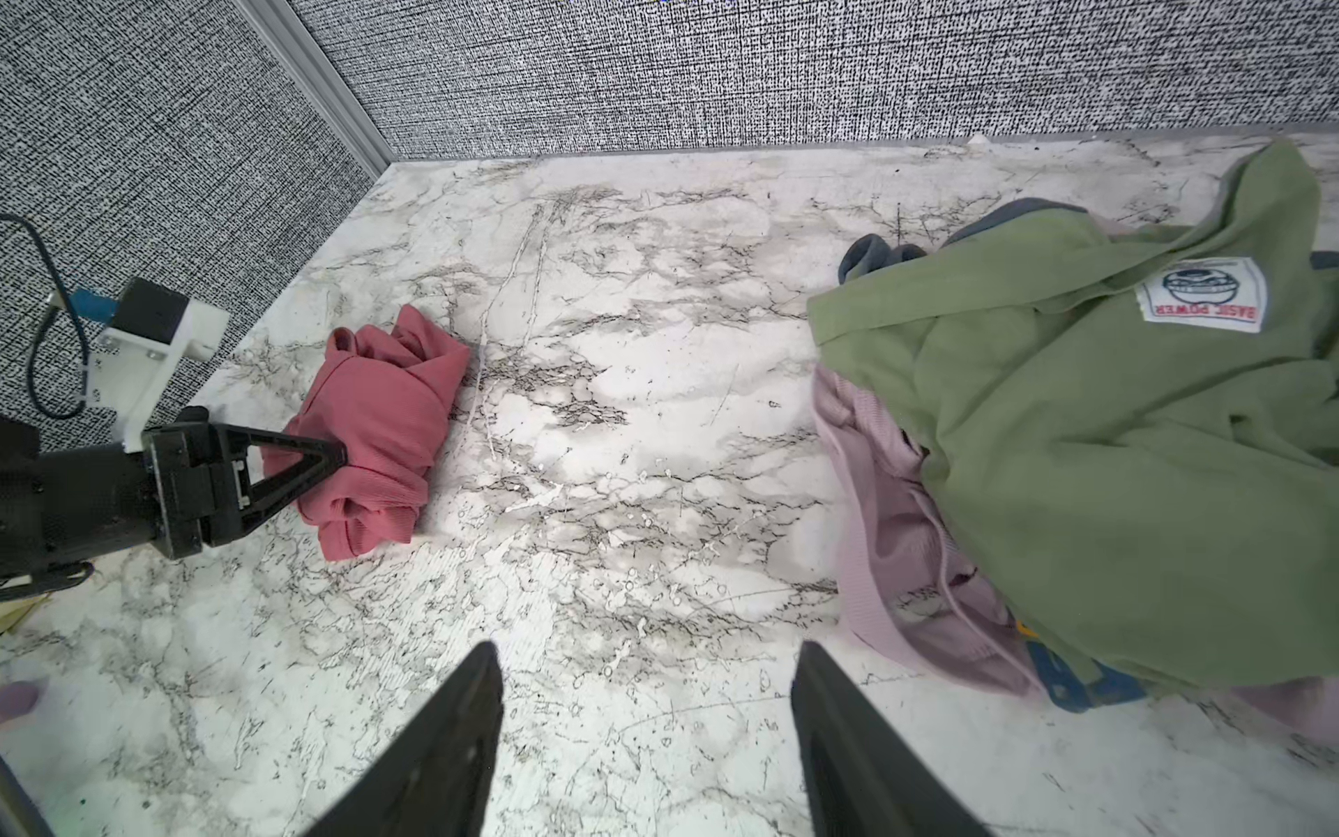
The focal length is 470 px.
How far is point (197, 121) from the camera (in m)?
0.57
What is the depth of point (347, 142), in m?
0.73
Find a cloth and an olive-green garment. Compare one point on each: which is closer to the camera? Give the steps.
Cloth: pixel (384, 427), depth ≈ 36.2 cm
Olive-green garment: pixel (1123, 448), depth ≈ 17.2 cm
Compare the depths: 17.2 < 36.2
Closer: olive-green garment
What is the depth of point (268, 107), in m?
0.63
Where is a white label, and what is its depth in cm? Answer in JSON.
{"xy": [1204, 293], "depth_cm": 19.9}
